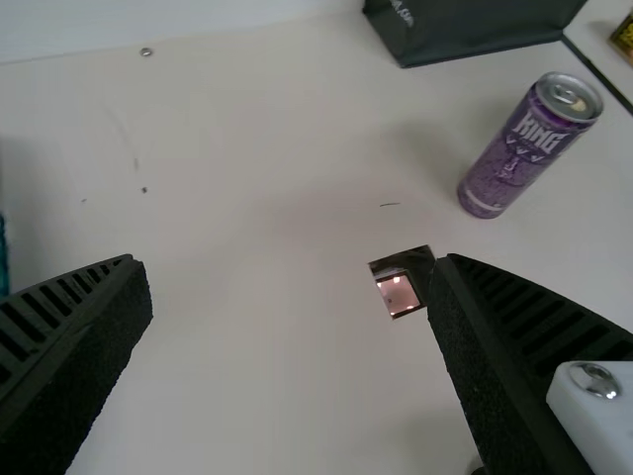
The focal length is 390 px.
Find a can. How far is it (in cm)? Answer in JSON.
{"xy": [529, 147], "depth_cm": 32.3}
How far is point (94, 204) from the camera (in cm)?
38.0
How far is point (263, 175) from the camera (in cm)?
41.7
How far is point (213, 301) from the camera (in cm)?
35.0
